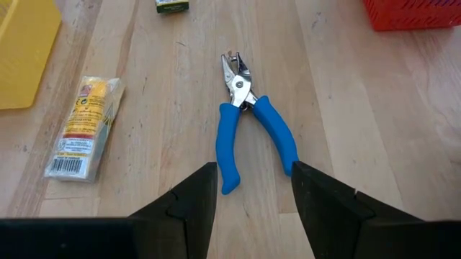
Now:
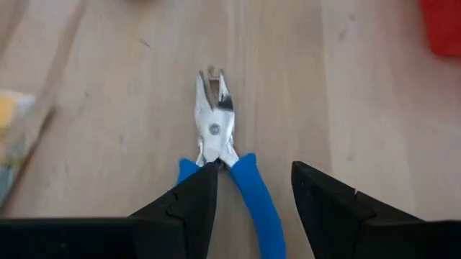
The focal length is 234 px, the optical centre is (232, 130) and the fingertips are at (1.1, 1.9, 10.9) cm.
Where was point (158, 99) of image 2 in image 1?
[196, 77]
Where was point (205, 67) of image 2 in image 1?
[226, 52]
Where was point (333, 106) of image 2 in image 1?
[314, 69]
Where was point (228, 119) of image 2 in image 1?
[247, 79]
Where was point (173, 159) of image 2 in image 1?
[213, 110]
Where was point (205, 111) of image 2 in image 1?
[231, 76]
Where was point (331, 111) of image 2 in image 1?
[313, 72]
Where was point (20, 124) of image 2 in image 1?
[110, 96]
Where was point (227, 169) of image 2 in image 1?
[251, 107]
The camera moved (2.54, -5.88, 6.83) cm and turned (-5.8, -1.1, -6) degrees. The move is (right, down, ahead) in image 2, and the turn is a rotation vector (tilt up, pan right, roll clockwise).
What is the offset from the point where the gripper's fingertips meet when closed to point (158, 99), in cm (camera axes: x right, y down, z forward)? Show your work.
Match in image 1: (196, 77)
Lens distortion: small
Corrected for the turn = (196, 77) rotated by (5.8, 1.1, 6) degrees = (207, 48)
Parallax in y = 48 - 99 = -51 px
Pixels from centre = 48 - 130 = -82 px
Depth = (focal length · move down - pixels from centre · move ahead) / parallax = (234 · (-5.88) - (-82) · 6.83) / (-51) = (-1375.92 - (-560.06)) / (-51) = -815.86 / (-51) = 16.0 cm
Right of the camera = (x - centre x) · depth / focal length = (158 - 232) · 16.0 / 234 = -5.1 cm
Down from the camera = (y - centre y) · depth / focal length = (99 - 130) · 16.0 / 234 = -2.1 cm
From the fingertips = (right, down, depth) - fingertips = (-5.1, -2.1, 16.0) - (1.1, 1.9, 10.9) = (-6.2, -4.0, 5.1) cm
Would closing now pinch that exact spot? no
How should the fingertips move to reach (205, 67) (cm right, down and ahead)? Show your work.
Match in image 1: (226, 52)
Lens distortion: small
Corrected for the turn = (226, 52) rotated by (5.8, 1.1, 6) degrees = (240, 25)
Parallax in y = 25 - 67 = -42 px
Pixels from centre = 25 - 130 = -105 px
Depth = (focal length · move down - pixels from centre · move ahead) / parallax = (234 · (-5.88) - (-105) · 6.83) / (-42) = (-1375.92 - (-717.15)) / (-42) = -658.77 / (-42) = 15.7 cm
Right of the camera = (x - centre x) · depth / focal length = (205 - 232) · 15.7 / 234 = -1.8 cm
Down from the camera = (y - centre y) · depth / focal length = (67 - 130) · 15.7 / 234 = -4.2 cm
From the fingertips = (right, down, depth) - fingertips = (-1.8, -4.2, 15.7) - (1.1, 1.9, 10.9) = (-2.9, -6.1, 4.8) cm
Would closing now pinch that exact spot? no
